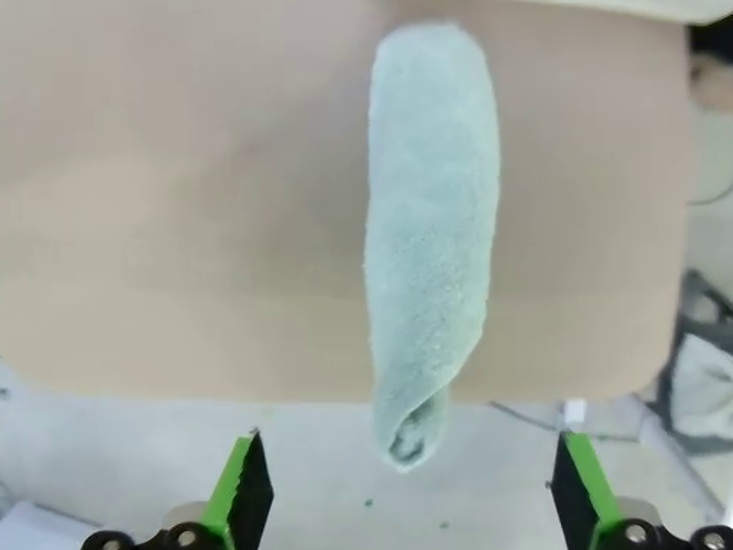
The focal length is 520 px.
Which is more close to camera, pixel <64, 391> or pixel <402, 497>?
pixel <64, 391>
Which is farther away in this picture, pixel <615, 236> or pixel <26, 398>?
pixel <26, 398>
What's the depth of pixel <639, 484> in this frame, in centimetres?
137.8 cm
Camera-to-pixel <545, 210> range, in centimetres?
34.6 cm
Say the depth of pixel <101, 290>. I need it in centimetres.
38.5 cm
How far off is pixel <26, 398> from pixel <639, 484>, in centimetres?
200.5 cm
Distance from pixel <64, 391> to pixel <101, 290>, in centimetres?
11.2 cm
